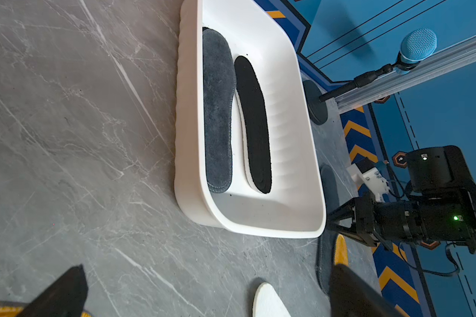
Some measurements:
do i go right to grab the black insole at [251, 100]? Yes
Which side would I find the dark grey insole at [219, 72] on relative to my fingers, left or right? Right
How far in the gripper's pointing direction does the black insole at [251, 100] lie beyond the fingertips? 35.3cm
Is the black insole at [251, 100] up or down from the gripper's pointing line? Down
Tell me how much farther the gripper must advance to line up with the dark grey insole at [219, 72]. 32.4cm
